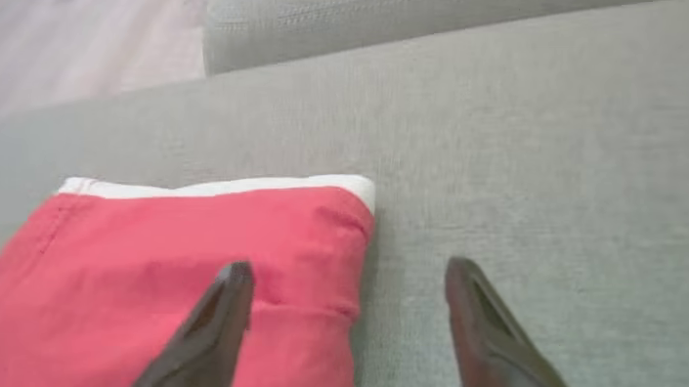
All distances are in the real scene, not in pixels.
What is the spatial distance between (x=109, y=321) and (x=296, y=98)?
0.586ft

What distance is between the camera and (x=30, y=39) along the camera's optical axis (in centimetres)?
145.3

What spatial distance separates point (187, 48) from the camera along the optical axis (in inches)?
45.84

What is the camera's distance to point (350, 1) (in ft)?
1.456

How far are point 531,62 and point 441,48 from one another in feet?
0.188

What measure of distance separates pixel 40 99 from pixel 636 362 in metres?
1.380

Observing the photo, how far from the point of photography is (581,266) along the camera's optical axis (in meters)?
0.177

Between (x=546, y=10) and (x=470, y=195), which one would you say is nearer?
(x=470, y=195)

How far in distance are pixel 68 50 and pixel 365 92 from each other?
4.391ft

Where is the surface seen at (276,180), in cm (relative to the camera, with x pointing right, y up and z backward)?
(-2.9, 0.5, -20.2)

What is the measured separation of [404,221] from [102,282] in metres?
0.122

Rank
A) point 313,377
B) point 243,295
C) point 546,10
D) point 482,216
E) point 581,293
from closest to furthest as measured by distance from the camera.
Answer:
1. point 243,295
2. point 313,377
3. point 581,293
4. point 482,216
5. point 546,10

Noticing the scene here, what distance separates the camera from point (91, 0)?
59.61 inches

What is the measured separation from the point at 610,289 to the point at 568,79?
4.98 inches

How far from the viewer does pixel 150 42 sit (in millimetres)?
1232

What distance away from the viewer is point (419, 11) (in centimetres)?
43.1

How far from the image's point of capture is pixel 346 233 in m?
0.175

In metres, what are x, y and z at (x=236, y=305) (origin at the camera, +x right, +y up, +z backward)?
(-0.022, -0.023, -0.095)

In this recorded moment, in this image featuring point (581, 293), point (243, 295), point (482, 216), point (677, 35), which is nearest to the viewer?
point (243, 295)

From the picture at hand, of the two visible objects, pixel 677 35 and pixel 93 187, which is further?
pixel 677 35

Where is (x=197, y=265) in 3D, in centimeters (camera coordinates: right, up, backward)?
(-5.2, -2.6, -16.9)

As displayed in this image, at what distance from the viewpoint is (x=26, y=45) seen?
56.44 inches

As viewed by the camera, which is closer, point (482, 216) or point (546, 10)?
point (482, 216)
